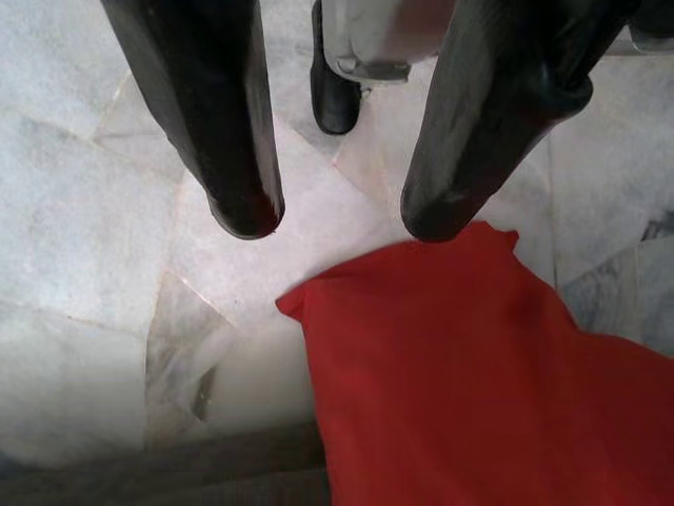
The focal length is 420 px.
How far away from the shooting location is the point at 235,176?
7.1cm

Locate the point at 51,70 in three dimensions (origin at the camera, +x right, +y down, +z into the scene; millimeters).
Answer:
(-403, -252, 575)

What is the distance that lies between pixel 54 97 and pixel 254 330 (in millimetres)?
443

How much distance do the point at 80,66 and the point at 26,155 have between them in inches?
5.90

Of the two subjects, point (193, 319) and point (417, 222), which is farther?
point (193, 319)

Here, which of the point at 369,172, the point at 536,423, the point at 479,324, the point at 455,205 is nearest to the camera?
the point at 455,205

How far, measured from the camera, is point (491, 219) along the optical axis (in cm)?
66.6

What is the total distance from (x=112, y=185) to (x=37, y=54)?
197mm

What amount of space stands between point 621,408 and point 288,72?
1.823 feet

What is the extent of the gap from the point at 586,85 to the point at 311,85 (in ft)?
1.949

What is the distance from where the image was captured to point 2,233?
2.021 feet

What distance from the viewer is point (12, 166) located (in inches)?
23.48

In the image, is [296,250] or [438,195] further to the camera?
[296,250]

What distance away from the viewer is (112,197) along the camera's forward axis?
0.613 metres

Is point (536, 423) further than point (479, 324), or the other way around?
point (479, 324)

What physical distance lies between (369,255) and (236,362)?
27.7 centimetres

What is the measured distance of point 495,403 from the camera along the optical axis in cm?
28.6

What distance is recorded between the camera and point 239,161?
0.067 metres

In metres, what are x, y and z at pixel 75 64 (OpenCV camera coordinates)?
(-0.370, -0.260, 0.576)

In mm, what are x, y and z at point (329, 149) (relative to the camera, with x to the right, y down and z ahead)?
(-17, -153, 624)

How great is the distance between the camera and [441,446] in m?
0.263

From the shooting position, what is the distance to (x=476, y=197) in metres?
0.077

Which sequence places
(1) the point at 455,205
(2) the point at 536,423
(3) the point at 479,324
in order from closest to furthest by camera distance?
(1) the point at 455,205, (2) the point at 536,423, (3) the point at 479,324
